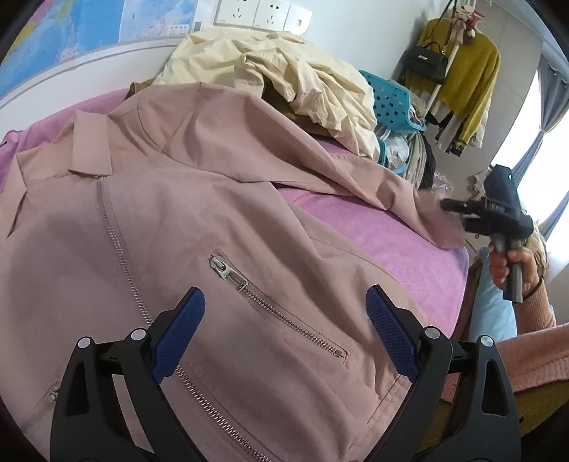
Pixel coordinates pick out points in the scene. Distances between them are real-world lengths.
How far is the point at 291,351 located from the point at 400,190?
26.7 centimetres

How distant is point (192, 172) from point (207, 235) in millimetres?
82

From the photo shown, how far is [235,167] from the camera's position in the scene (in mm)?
232

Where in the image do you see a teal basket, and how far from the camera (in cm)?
[395, 102], 59.9 cm

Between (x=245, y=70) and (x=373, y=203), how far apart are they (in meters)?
0.262

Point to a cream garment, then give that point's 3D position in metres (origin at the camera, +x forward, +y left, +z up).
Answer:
[285, 74], at (0.263, -0.001, 0.225)

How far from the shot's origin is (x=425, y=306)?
20.8 centimetres

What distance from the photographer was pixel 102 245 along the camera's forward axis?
0.458ft

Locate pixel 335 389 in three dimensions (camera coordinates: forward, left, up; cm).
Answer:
(12.4, -3.6, -11.4)

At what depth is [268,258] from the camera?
187mm

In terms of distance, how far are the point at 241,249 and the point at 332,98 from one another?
312 millimetres

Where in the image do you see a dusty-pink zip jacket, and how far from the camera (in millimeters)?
(198,220), 188 millimeters

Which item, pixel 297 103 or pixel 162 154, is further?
pixel 297 103

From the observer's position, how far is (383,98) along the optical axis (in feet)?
2.002

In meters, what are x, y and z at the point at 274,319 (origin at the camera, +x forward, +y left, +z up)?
(0.150, 0.007, -0.064)

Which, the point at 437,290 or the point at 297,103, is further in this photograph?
the point at 297,103

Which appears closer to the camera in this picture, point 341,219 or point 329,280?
point 329,280

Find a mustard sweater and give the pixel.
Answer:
(466, 71)

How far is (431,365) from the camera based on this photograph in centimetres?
4.8

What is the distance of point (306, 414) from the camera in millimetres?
108

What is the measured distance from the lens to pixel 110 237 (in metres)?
0.145

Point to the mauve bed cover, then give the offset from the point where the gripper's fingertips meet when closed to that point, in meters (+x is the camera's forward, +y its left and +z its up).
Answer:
[373, 241], offset (0.126, -0.110, 0.021)

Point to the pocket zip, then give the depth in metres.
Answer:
(268, 307), 0.156 metres
